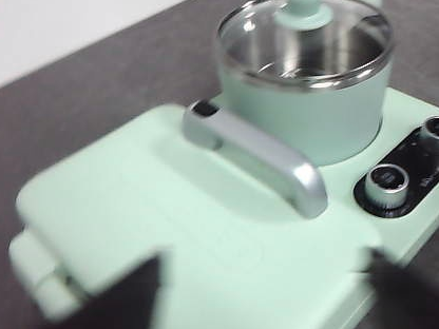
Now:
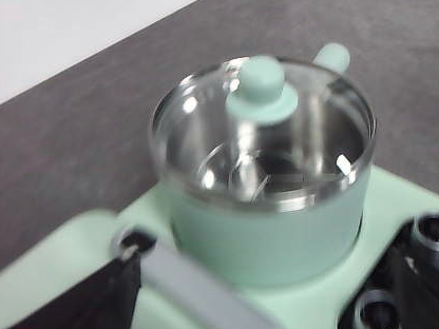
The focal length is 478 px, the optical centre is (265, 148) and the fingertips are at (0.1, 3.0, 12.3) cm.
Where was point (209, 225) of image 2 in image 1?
[259, 101]
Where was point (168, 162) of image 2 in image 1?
[230, 57]
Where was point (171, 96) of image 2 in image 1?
[234, 15]
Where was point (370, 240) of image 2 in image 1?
[386, 138]
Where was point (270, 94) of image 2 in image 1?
[310, 7]
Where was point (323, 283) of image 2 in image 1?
[345, 162]
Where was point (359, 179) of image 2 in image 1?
[376, 76]
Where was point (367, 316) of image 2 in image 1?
[377, 177]
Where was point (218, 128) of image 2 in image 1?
[269, 52]
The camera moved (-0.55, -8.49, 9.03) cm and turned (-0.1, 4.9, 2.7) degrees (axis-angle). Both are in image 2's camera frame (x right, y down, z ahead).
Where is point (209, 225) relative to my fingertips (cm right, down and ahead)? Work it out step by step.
In image 1: (259, 101)
Lens distortion: small
Corrected for the turn = (259, 101) rotated by (0.1, -4.9, -2.7) degrees = (216, 101)
Shift in y = 101 - 225 = -124 px
Pixels from centre = 101 - 148 = -47 px
Depth = (focal length × move down - pixels from centre × move ahead) / shift = (478 × (-8.49) - (-47) × 9.03) / (-124) = (-4058.22 - (-424.41)) / (-124) = -3633.81 / (-124) = 29.3 cm
Right of the camera = (x - centre x) × depth / focal length = (209 - 265) × 29.3 / 478 = -3.4 cm
Down from the camera = (y - centre y) × depth / focal length = (225 - 148) × 29.3 / 478 = 4.7 cm
Offset = (right, down, depth) - fingertips = (-3.4, 4.7, 29.3) - (0.1, 3.0, 12.3) = (-3.5, 1.7, 17.0) cm
Between the fingers? no
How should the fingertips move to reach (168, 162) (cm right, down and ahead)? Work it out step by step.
In image 1: (230, 57)
Lens distortion: small
Corrected for the turn = (230, 57) rotated by (0.1, -4.9, -2.7) degrees = (184, 58)
Shift in y = 58 - 162 = -104 px
Pixels from centre = 58 - 148 = -90 px
Depth = (focal length × move down - pixels from centre × move ahead) / shift = (478 × (-8.49) - (-90) × 9.03) / (-104) = (-4058.22 - (-812.7)) / (-104) = -3245.52 / (-104) = 31.2 cm
Right of the camera = (x - centre x) × depth / focal length = (168 - 265) × 31.2 / 478 = -6.3 cm
Down from the camera = (y - centre y) × depth / focal length = (162 - 148) × 31.2 / 478 = 0.9 cm
Offset = (right, down, depth) - fingertips = (-6.3, 0.9, 31.2) - (0.1, 3.0, 12.3) = (-6.4, -2.1, 18.9) cm
Between the fingers? no
